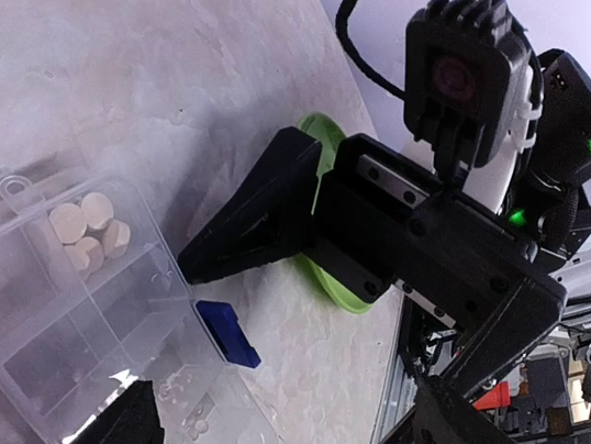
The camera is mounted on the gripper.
Operator: Tell me the horizontal and vertical moves to align the end effector with the lid near (64, 339). I need it in mm.
Robot: left: 67 / up: 8
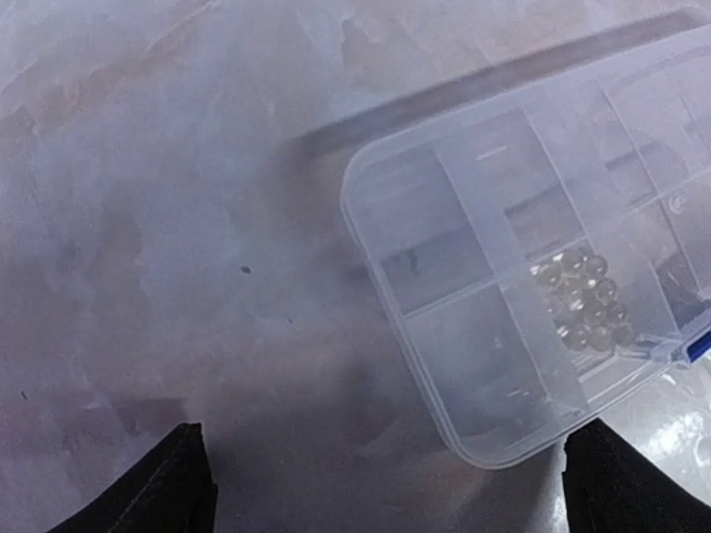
Operator: Tell me the horizontal and vertical moves to align the end effector with the lid. I need it in mm.
Robot: right: 40 / up: 31
